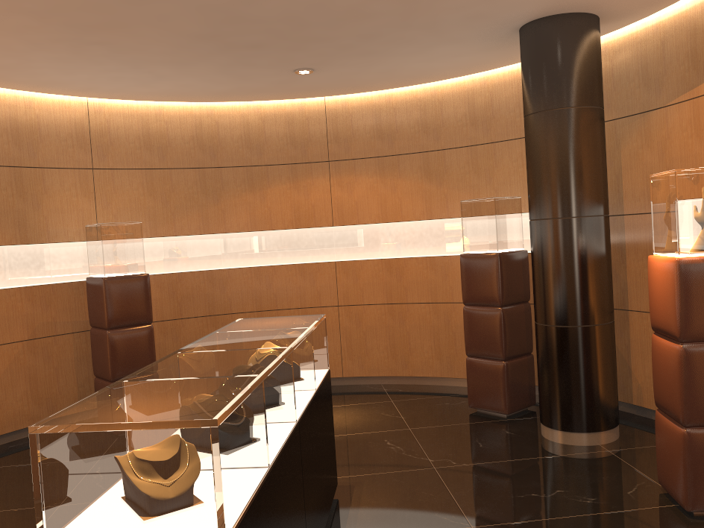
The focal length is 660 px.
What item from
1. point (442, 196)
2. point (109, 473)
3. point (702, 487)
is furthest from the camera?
point (442, 196)

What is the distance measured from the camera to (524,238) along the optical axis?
6.65 meters

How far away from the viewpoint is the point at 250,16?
181 inches

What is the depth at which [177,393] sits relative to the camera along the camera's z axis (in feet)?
7.77

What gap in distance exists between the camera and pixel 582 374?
5.10 metres

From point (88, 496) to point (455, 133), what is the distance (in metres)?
5.76

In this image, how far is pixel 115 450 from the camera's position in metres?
2.03

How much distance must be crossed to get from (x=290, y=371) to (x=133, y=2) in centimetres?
266

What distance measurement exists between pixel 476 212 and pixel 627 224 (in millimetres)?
1298

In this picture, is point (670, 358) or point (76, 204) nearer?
point (670, 358)

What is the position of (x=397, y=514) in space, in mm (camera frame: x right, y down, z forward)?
(285, 1552, 4114)

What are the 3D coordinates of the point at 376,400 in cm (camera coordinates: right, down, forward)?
(26, 143, 691)

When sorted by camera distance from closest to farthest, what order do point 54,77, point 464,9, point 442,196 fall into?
point 464,9 < point 54,77 < point 442,196

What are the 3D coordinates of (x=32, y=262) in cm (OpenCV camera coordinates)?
(-310, -2, 643)

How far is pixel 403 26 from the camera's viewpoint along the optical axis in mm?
5047

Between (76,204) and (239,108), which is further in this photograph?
(239,108)

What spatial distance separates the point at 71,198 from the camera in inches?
264

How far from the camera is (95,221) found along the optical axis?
6873mm

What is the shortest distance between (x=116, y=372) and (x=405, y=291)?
315 centimetres

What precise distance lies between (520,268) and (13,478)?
181 inches

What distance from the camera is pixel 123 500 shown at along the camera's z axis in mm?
2030

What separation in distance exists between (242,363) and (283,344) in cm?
45

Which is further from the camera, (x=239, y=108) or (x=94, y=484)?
(x=239, y=108)
